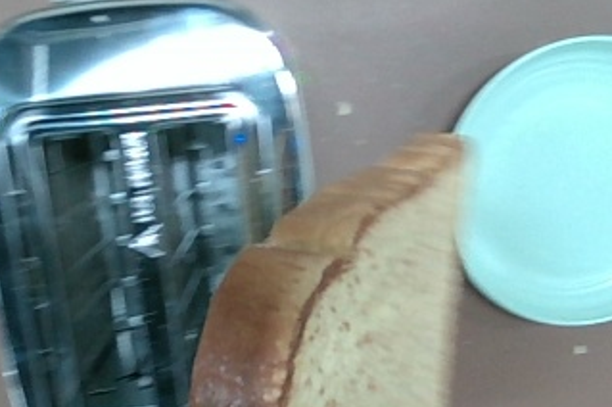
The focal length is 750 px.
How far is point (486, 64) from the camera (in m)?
0.51
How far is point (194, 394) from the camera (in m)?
0.14
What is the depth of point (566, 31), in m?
0.51
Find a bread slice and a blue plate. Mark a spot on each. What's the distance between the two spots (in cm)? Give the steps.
Bread slice: pixel (321, 383), depth ~ 15.3 cm
Blue plate: pixel (597, 135), depth ~ 51.6 cm
Offset across the image ~ 24.1 cm
Depth offset = 51.6 - 15.3 = 36.3 cm
Straight-line distance = sqrt(offset across the image**2 + depth offset**2) = sqrt(24.1**2 + 36.3**2) = 43.6 cm
